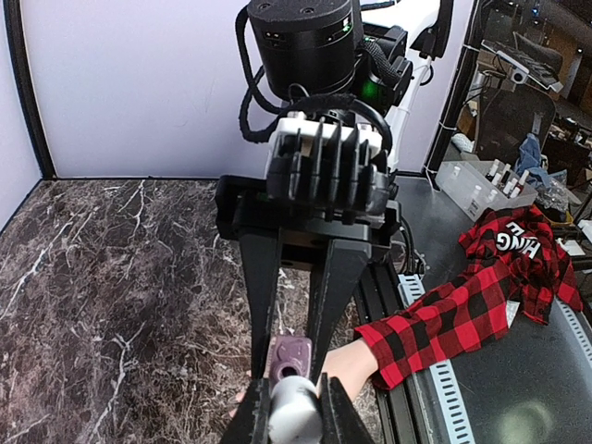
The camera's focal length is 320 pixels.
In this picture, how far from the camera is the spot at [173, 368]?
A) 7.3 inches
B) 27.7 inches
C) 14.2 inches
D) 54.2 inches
C)
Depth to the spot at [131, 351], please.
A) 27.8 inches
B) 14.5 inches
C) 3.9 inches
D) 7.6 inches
B)
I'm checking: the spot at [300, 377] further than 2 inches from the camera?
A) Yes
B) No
A)
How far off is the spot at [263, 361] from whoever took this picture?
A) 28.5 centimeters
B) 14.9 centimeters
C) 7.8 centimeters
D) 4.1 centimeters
B)
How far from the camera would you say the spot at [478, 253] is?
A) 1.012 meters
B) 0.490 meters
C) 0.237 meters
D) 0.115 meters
B)
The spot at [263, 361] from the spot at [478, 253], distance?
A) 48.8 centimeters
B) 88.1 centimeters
A)
